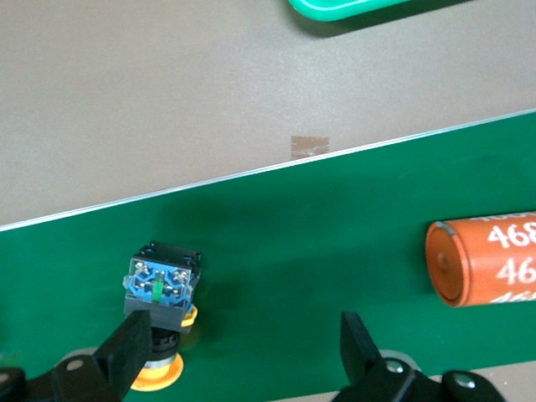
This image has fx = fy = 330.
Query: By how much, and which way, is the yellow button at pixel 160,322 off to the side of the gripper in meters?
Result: 0.045 m left
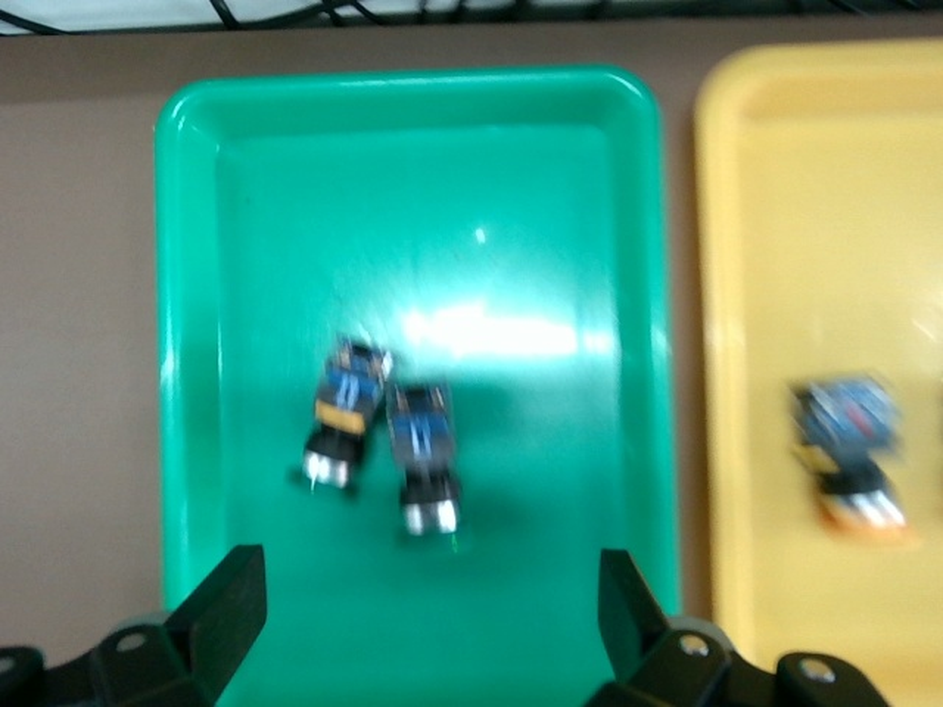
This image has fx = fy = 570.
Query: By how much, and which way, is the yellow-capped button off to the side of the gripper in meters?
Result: 0.196 m right
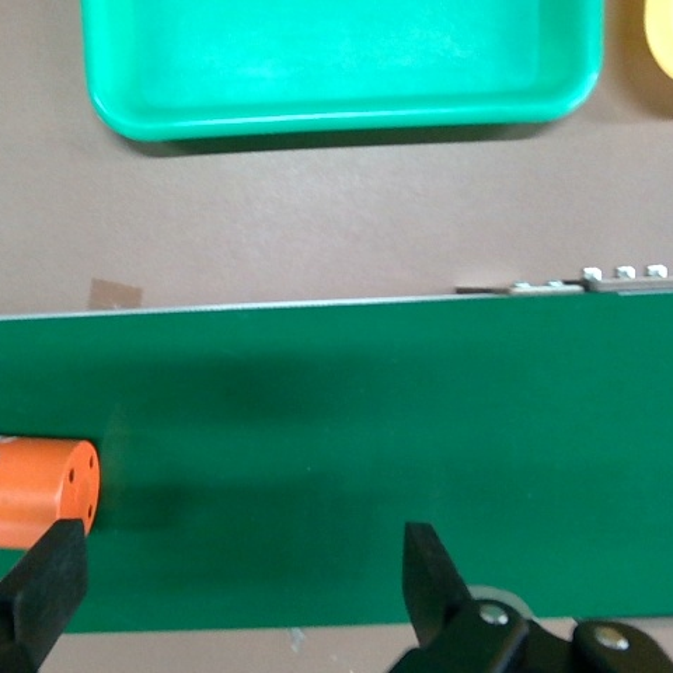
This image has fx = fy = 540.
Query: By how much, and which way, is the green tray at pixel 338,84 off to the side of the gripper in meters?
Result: 0.040 m right
